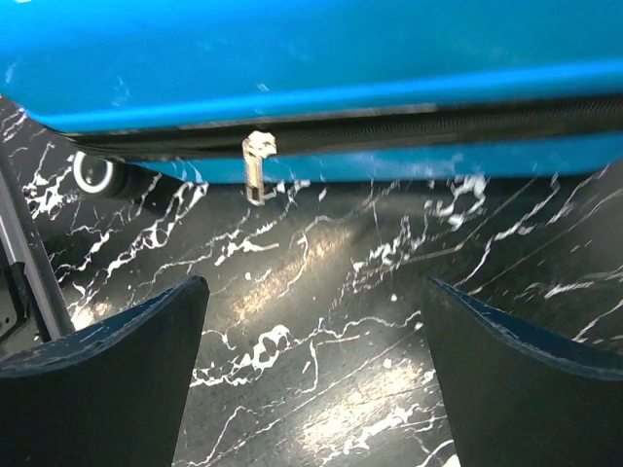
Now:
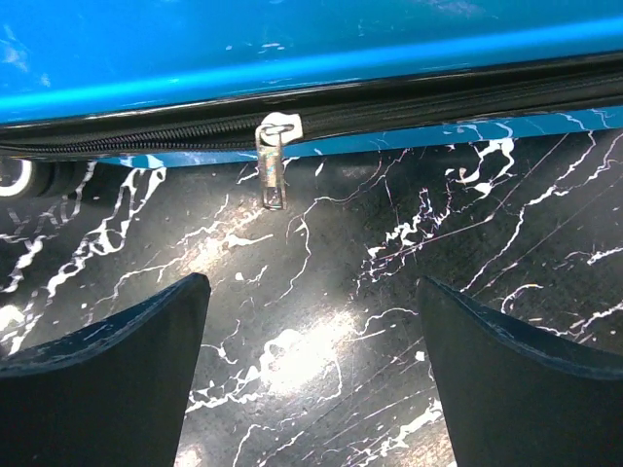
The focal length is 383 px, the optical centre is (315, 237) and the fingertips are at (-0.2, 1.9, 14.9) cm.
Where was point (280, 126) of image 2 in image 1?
[260, 142]
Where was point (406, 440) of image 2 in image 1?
[367, 441]
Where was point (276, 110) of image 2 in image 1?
[260, 130]
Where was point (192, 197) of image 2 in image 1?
[223, 209]
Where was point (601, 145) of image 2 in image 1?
[562, 192]
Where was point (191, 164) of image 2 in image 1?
[225, 182]
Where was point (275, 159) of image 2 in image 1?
[257, 166]
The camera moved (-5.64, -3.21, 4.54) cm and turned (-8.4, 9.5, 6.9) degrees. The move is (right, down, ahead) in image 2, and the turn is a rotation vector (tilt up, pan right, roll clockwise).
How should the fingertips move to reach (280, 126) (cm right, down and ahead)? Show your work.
Same point in image 1: (260, 142)
Lens distortion: small
With the camera's turn undone = (260, 142) rotated by (8.4, -9.5, -6.9) degrees = (173, 86)
Shift in x = 173 − 280 = -107 px
Pixels from centre = 173 − 315 = -142 px
Depth = (focal length × move right − pixels from centre × move ahead) / shift = (383 × (-5.64) − (-142) × 4.54) / (-107) = (-2160.12 − (-644.68)) / (-107) = -1515.44 / (-107) = 14.2 cm
Right of the camera = (x − centre x) × depth / focal length = (280 − 315) × 14.2 / 383 = -1.3 cm
Down from the camera = (y − centre y) × depth / focal length = (126 − 237) × 14.2 / 383 = -4.1 cm
Offset = (right, down, depth) − fingertips = (-1.3, -4.1, 14.2) − (-0.2, 1.9, 14.9) = (-1.1, -6.0, -0.7) cm
Is that point where the fingertips would close? no
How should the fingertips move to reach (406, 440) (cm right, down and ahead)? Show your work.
Same point in image 1: (367, 441)
Lens distortion: small
With the camera's turn undone = (367, 441) rotated by (8.4, -9.5, -6.9) degrees = (321, 368)
Shift in x = 321 − 406 = -85 px
Pixels from centre = 321 − 315 = 6 px
Depth = (focal length × move right − pixels from centre × move ahead) / shift = (383 × (-5.64) − 6 × 4.54) / (-85) = (-2160.12 − 27.24) / (-85) = -2187.36 / (-85) = 25.7 cm
Right of the camera = (x − centre x) × depth / focal length = (406 − 315) × 25.7 / 383 = 6.1 cm
Down from the camera = (y − centre y) × depth / focal length = (440 − 237) × 25.7 / 383 = 13.6 cm
Offset = (right, down, depth) − fingertips = (6.1, 13.6, 25.7) − (-0.2, 1.9, 14.9) = (6.3, 11.7, 10.8) cm
Is that point where the fingertips would close? no
